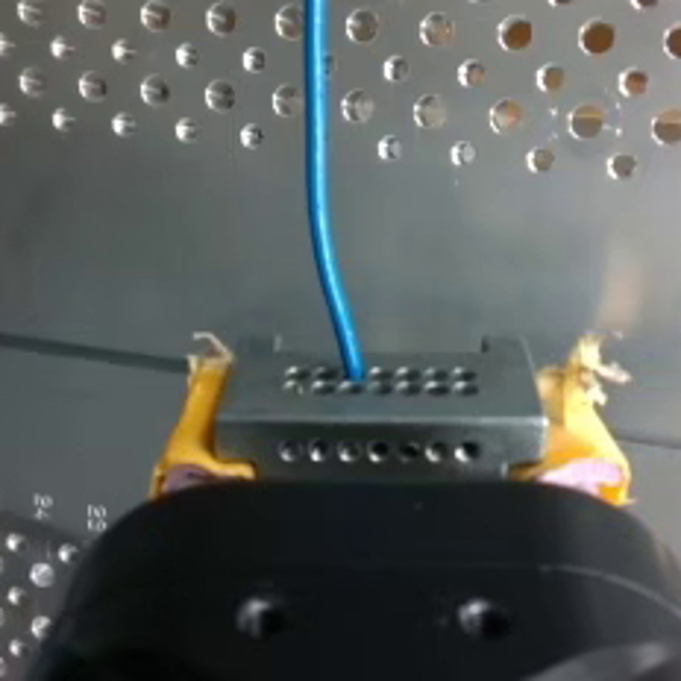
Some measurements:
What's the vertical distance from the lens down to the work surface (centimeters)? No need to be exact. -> 23 centimetres
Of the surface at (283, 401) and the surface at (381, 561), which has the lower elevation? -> The surface at (283, 401)
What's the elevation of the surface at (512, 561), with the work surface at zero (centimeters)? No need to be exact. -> 16 centimetres
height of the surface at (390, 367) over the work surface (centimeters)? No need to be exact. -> 12 centimetres
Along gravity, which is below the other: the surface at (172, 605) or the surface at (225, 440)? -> The surface at (225, 440)
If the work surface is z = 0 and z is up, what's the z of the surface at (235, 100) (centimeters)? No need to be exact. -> 0 centimetres
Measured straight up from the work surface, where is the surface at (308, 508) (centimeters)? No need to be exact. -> 16 centimetres
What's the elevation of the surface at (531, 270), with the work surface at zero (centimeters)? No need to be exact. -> 0 centimetres
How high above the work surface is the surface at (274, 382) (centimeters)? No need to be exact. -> 13 centimetres
